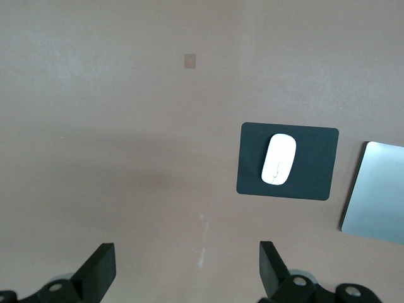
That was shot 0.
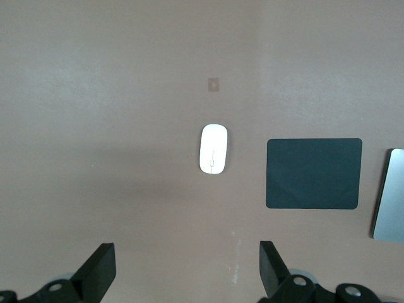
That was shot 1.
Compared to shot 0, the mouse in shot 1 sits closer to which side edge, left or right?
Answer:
left
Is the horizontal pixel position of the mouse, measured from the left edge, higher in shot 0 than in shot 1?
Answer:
yes
